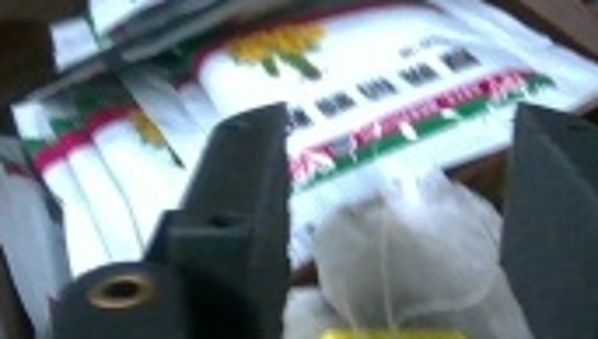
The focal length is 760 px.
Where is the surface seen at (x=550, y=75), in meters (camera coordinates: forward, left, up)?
(0.141, -0.048, 0.018)

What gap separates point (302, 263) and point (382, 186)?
18mm

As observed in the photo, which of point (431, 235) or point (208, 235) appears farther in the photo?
point (431, 235)

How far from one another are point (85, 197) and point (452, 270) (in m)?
0.089

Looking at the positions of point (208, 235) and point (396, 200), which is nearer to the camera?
point (208, 235)

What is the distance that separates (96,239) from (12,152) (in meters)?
0.040

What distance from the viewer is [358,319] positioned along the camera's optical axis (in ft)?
0.399

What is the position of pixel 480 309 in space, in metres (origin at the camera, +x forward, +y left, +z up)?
(0.115, -0.028, -0.021)

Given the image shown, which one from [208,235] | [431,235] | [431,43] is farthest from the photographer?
[431,43]

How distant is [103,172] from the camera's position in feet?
0.551

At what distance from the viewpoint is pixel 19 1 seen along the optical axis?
0.660 ft

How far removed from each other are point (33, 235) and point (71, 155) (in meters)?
0.020

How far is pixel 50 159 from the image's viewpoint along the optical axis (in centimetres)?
17.9

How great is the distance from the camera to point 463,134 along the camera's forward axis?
133 mm

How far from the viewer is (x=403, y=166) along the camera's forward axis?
5.12 inches

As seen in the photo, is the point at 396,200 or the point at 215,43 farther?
the point at 215,43

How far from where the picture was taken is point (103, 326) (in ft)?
0.214

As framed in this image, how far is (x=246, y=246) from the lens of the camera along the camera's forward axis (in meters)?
0.073

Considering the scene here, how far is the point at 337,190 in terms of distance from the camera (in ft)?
0.423

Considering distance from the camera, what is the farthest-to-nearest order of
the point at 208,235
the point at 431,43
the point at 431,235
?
the point at 431,43
the point at 431,235
the point at 208,235

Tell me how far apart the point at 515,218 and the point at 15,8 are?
0.149 meters

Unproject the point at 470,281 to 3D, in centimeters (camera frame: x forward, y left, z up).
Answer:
(11.4, -2.6, -1.7)
